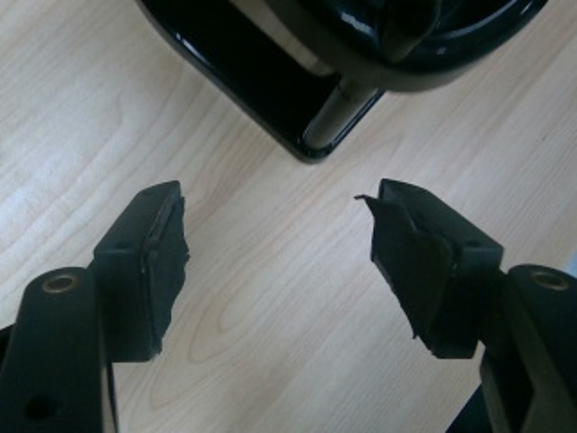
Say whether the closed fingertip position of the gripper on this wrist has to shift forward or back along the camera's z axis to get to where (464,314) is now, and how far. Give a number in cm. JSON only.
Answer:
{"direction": "back", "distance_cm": 3.1}

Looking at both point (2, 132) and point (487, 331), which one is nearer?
point (487, 331)

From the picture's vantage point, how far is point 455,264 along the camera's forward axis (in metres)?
0.078

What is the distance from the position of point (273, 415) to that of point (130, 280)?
161 millimetres

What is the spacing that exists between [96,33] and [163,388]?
0.199 meters

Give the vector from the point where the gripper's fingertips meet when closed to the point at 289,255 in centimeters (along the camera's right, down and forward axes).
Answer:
(0.1, 1.9, 10.4)

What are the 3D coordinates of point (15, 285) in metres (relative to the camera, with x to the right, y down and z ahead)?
(-0.141, 0.036, 0.189)

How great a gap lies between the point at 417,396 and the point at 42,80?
269 millimetres

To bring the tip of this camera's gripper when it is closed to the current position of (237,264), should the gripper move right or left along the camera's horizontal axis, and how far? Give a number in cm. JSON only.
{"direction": "left", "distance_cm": 2.8}

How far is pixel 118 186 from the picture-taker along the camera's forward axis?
20.5cm

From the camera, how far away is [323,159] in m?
0.222

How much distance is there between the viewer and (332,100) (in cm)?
16.3

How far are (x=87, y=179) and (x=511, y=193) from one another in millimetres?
245

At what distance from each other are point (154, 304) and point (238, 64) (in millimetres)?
172

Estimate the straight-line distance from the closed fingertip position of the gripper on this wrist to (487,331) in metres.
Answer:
0.055

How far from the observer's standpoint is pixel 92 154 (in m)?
0.204

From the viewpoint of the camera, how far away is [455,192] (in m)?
0.240

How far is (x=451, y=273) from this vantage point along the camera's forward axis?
0.257 feet

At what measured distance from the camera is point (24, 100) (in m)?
0.201

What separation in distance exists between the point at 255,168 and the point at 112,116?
0.277ft

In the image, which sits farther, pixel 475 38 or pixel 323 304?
pixel 323 304

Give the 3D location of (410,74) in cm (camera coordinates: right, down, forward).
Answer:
(3.9, -4.6, 13.1)

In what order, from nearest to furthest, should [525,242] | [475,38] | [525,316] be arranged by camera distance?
[525,316] < [475,38] < [525,242]

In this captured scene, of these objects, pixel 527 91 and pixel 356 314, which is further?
pixel 527 91

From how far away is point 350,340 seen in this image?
21.6cm

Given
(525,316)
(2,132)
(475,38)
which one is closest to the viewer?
(525,316)

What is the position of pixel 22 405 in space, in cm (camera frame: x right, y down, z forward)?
(-3.4, 2.4, 4.7)
